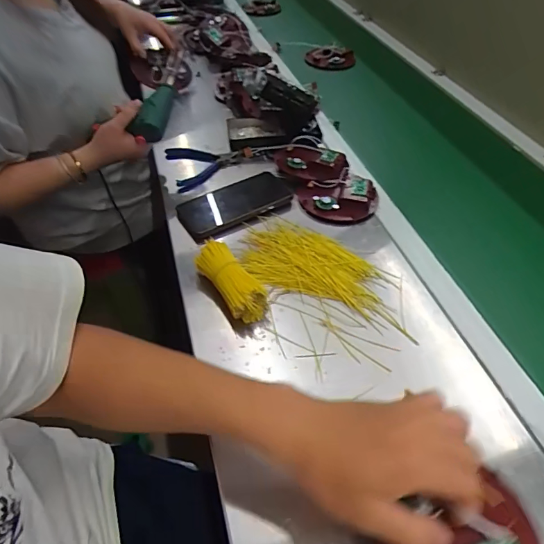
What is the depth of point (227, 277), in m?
0.487
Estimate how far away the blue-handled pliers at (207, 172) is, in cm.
74.2
